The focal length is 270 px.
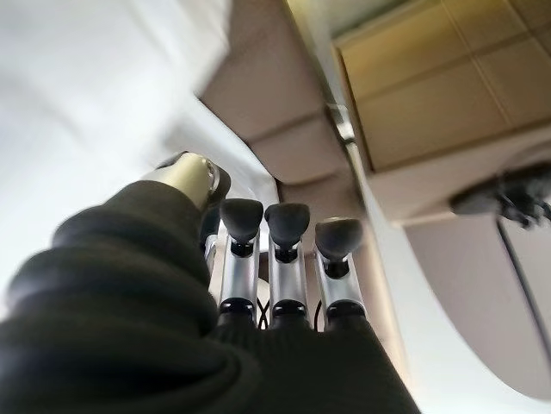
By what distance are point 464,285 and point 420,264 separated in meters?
0.084

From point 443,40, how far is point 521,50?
0.273ft

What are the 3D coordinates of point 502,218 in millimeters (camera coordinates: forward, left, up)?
(583, -516, -60)

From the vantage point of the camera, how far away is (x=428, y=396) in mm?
560

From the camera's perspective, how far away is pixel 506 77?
321 mm

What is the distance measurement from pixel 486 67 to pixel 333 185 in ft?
1.088

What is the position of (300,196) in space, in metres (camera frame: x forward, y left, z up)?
(0.629, -0.100, -0.014)

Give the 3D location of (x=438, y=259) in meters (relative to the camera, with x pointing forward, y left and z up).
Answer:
(0.620, -0.408, -0.155)

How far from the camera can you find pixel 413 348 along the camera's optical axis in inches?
23.34

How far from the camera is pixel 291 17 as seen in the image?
0.341 m

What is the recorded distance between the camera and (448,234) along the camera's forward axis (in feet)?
2.046

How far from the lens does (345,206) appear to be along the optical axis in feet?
2.005

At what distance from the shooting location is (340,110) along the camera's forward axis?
51.3 centimetres

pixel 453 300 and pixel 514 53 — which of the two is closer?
pixel 514 53

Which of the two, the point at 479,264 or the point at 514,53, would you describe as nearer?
the point at 514,53

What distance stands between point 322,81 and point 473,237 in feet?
1.586

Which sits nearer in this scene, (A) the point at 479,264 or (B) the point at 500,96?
(B) the point at 500,96

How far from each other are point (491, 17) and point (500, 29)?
0.074ft

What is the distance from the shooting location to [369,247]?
0.628 meters

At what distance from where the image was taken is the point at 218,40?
34.4 cm

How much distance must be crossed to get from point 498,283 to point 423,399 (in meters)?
0.283
